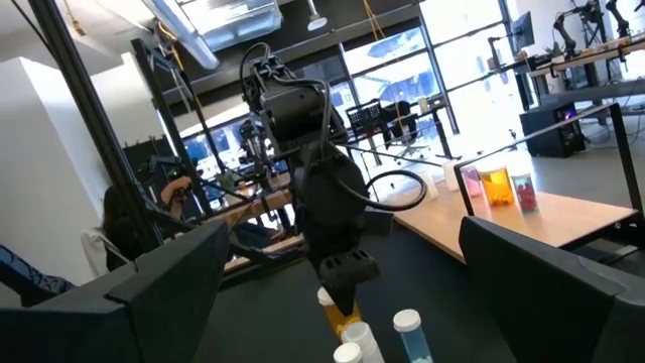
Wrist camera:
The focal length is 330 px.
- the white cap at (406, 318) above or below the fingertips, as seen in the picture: below
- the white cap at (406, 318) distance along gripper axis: 16.4 centimetres
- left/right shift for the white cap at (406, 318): right 7.5 centimetres
